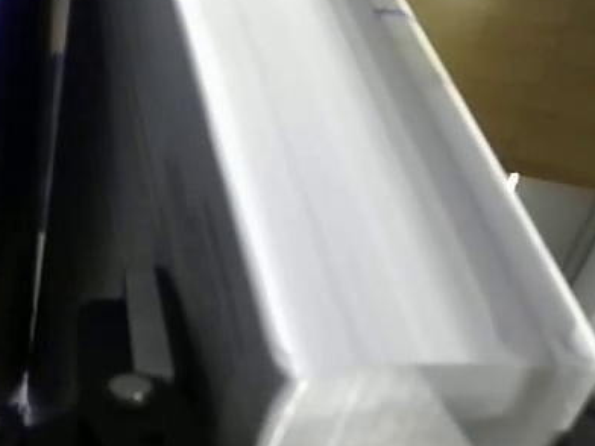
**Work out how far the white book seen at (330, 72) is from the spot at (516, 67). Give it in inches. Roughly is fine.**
Roughly 162in.

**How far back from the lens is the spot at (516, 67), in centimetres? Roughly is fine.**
It's about 415cm away.

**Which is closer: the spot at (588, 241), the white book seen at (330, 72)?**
The white book seen at (330, 72) sits closer.

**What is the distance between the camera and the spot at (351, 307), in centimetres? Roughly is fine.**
Estimated at 12cm.

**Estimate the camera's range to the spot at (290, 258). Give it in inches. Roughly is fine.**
Looks like 5in.

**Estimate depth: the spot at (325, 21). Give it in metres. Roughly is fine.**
Depth: 0.16m.

